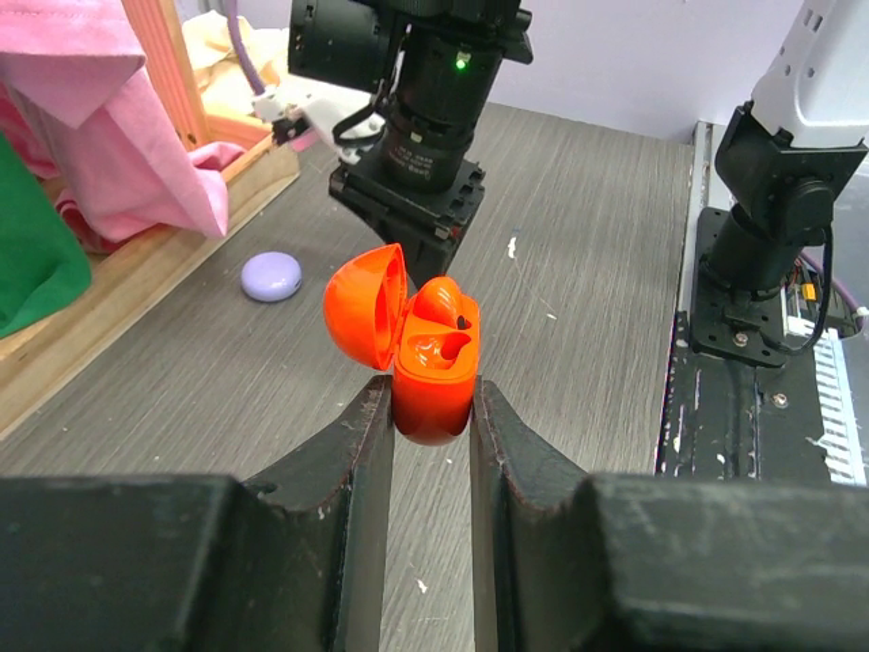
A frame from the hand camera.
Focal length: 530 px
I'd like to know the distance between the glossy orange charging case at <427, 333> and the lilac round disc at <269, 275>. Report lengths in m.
Roughly 0.324 m
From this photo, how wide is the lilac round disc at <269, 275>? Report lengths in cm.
Roughly 4.6 cm
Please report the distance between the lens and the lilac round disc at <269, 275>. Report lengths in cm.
Roughly 43.0 cm
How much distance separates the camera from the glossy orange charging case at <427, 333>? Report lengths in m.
Roughly 0.137 m
